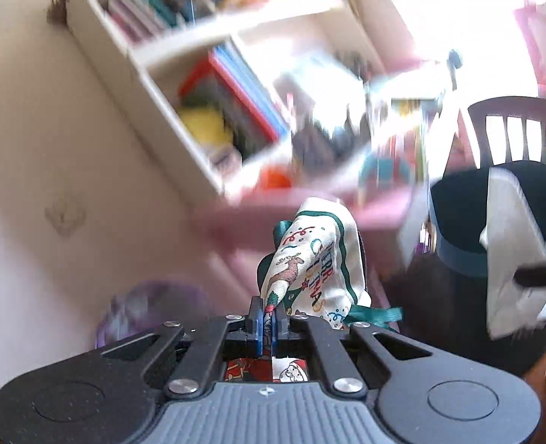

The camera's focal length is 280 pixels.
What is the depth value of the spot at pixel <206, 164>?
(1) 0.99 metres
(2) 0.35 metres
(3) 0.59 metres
3
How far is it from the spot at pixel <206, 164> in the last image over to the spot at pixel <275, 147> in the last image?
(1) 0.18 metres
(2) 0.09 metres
1
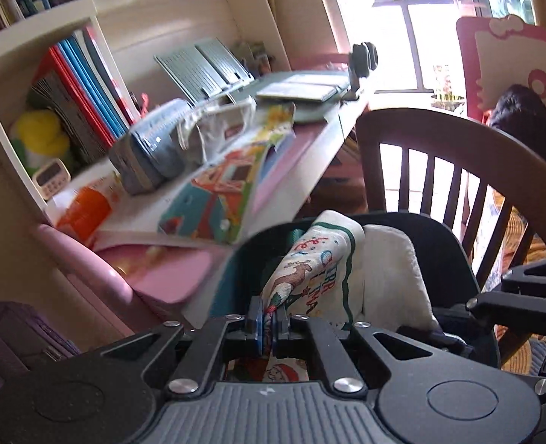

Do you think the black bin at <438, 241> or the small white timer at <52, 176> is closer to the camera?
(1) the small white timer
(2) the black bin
2
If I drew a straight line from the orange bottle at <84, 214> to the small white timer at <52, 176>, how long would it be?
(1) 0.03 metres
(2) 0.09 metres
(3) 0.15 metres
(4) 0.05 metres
3
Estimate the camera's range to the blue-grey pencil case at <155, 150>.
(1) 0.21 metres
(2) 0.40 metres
2
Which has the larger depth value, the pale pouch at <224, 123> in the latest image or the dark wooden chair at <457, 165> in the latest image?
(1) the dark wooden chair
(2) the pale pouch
2
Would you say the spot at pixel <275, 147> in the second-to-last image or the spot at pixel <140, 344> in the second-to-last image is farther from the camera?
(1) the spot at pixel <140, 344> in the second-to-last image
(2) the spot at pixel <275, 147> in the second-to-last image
2
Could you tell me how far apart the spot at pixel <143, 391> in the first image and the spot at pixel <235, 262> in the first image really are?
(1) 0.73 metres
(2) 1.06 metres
1
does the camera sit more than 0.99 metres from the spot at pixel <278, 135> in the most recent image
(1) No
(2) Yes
1
